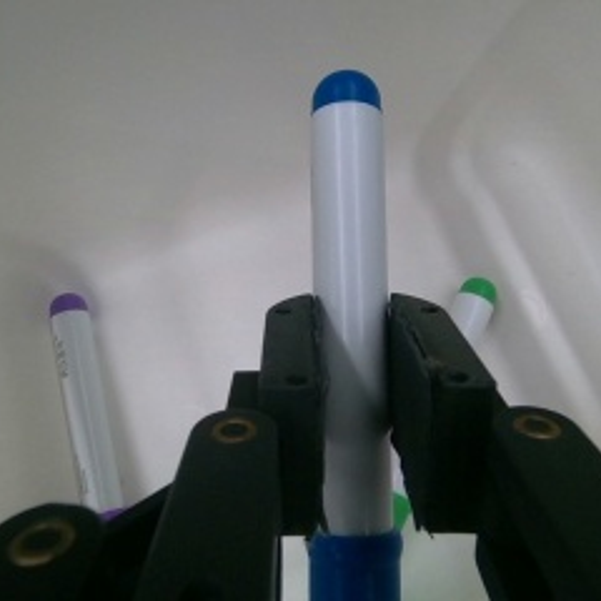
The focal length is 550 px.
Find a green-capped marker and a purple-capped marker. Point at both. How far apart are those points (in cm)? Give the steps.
Green-capped marker: at (469, 304), depth ≈ 21.7 cm
Purple-capped marker: at (81, 401), depth ≈ 20.9 cm
Gap across the image ≈ 15.6 cm
Depth gap = 21.7 − 20.9 = 0.8 cm
Distance = √(gap across the image² + depth gap²) = √(15.6² + 0.8²) = 15.6 cm
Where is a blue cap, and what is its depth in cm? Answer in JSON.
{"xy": [346, 91], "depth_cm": 9.6}
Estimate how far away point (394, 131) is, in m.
0.220
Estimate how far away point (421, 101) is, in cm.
20.9
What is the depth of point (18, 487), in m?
0.188
